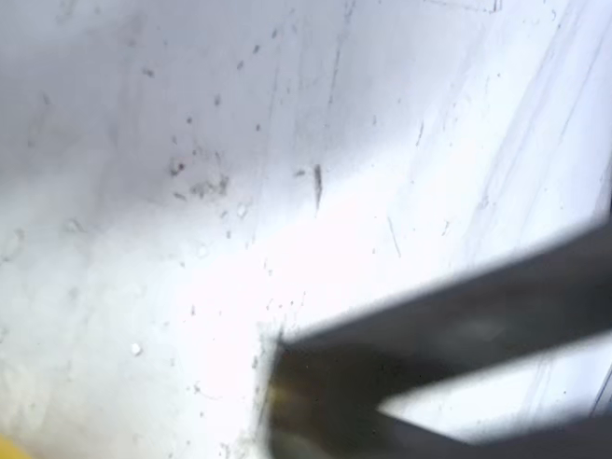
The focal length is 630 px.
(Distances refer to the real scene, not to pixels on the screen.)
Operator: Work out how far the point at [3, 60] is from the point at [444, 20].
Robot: Looks like 4.8 in.
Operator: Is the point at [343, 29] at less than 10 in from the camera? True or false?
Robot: True.
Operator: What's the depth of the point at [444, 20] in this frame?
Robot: Its depth is about 6.7 in.
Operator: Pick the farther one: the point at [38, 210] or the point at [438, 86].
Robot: That would be the point at [438, 86].
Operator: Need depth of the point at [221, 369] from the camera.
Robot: The camera is 4.6 in from the point at [221, 369].
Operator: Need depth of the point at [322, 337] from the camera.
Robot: It's about 2.8 in away.
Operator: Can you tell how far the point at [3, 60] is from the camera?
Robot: 3.1 in from the camera.
